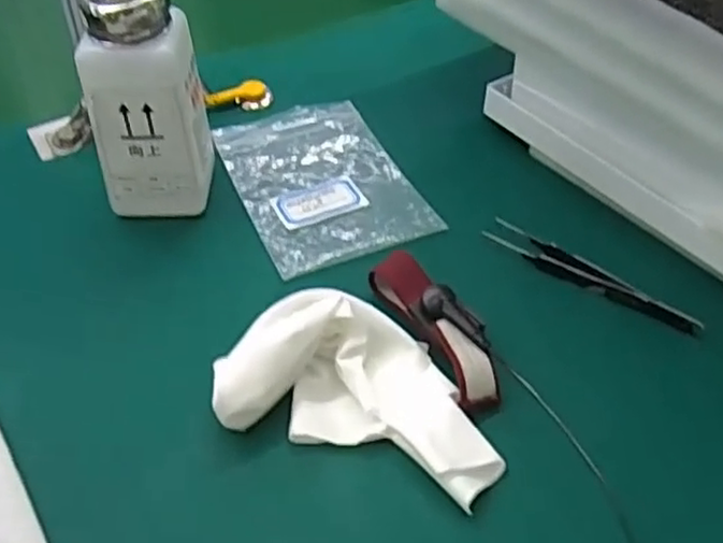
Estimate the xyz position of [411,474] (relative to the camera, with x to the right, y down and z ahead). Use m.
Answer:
(0.021, 0.084, 0.312)

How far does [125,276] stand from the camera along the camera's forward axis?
0.387 metres

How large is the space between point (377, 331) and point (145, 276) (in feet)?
0.430

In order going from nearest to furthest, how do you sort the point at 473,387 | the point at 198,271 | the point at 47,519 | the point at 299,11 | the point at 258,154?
the point at 47,519 < the point at 473,387 < the point at 198,271 < the point at 258,154 < the point at 299,11

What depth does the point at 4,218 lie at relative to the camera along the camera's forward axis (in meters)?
0.416

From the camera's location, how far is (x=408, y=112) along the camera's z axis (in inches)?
19.07

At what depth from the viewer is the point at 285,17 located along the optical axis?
96.8cm

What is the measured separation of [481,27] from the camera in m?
0.456

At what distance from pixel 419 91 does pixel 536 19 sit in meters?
0.114

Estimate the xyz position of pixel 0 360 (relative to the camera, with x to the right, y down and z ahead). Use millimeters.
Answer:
(-165, 41, 341)

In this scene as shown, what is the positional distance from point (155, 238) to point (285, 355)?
13.4cm

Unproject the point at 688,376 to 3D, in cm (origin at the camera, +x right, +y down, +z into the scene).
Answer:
(15.1, 4.9, 35.1)

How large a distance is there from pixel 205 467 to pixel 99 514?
44 mm

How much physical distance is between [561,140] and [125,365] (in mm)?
271

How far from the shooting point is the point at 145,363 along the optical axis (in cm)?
34.9

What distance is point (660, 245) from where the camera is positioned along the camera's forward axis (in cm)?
40.5

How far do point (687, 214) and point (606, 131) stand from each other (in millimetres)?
61

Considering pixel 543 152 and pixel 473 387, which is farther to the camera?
pixel 543 152

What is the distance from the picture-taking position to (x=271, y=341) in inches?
12.39

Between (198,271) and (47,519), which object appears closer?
(47,519)

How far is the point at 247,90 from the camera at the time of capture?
0.490 metres

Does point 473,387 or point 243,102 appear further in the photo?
point 243,102

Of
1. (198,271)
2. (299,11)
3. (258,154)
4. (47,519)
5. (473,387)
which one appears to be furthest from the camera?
(299,11)
